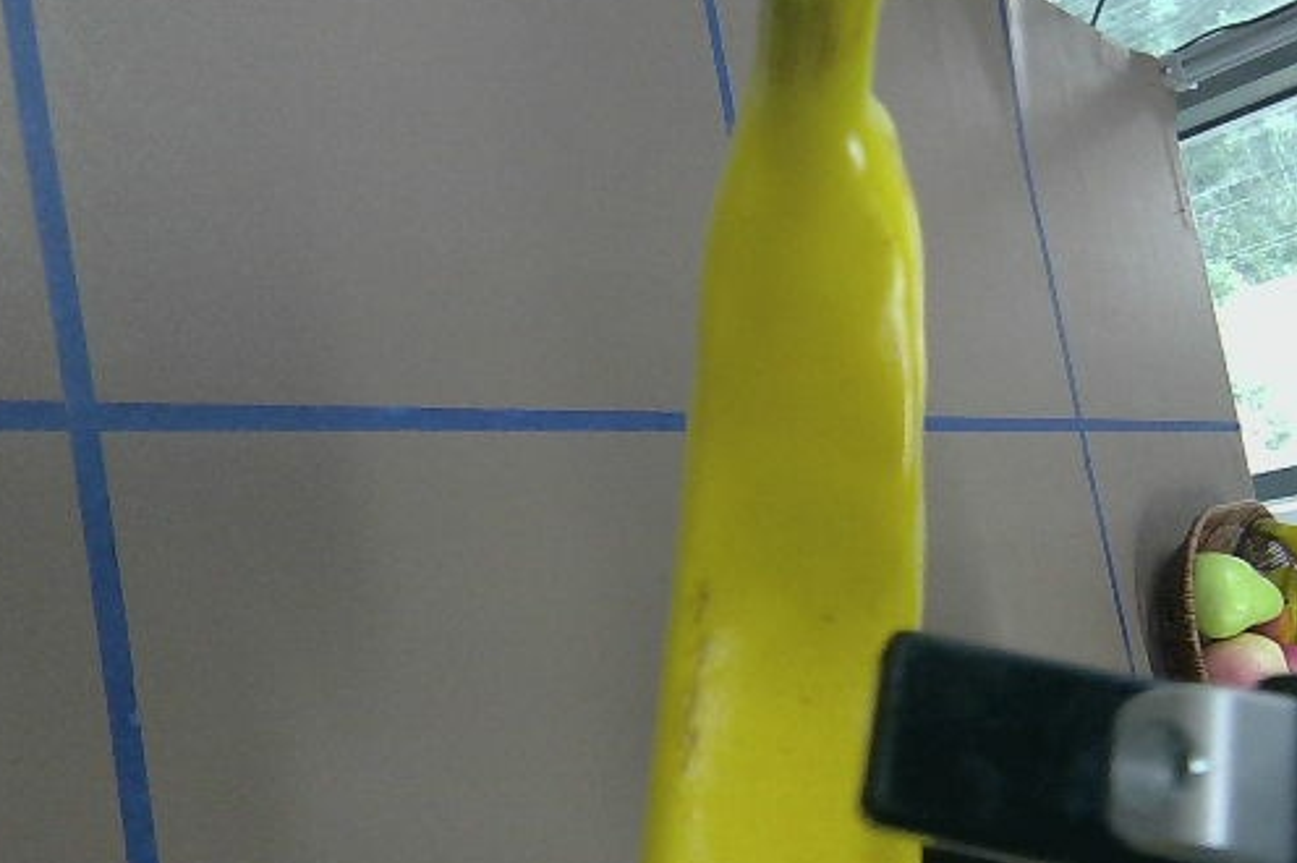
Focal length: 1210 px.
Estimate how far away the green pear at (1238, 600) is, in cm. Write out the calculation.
True span ≈ 6.2 cm
Endpoints: (1238, 558), (1238, 634)
Span in the image = 634 - 558 = 76 px
Depth = focal length · true span / span in the image = 1210 · 6.2 / 76 = 98.7 cm
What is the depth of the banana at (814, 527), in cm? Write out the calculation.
True span ≈ 2.8 cm
Endpoints: (683, 522), (921, 532)
Span in the image = √((921 - 683)² + (532 - 522)²) = 238 px
Depth = focal length · true span / span in the image = 1210 · 2.8 / 238 = 14.2 cm
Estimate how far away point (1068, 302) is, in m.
1.011
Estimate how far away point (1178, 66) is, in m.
1.277
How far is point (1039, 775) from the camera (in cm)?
11.7
